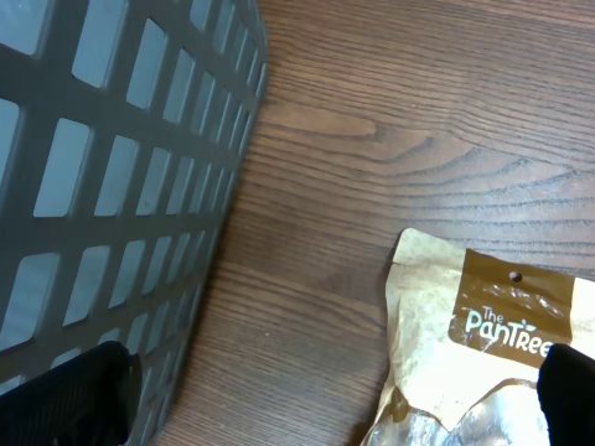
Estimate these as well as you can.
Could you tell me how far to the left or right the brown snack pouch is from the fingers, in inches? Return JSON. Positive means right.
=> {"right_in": 3.8}
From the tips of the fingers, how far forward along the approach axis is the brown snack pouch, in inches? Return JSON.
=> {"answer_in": 5.0}
